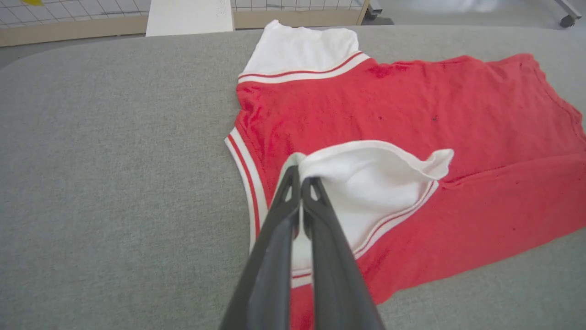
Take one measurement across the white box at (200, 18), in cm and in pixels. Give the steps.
True span ~ 23.5 cm
Endpoints: (148, 18), (233, 18)
Span in pixels = 233 - 148 = 85 px
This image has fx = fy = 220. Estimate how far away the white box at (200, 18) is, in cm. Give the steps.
Distance = focal length * true span / span in pixels = 220 * 23.5 / 85 = 60.8 cm
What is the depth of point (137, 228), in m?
0.182
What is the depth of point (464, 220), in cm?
20.5
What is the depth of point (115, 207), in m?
0.187
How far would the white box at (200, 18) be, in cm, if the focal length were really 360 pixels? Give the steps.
Distance = focal length * true span / span in pixels = 360 * 23.5 / 85 = 99.5 cm
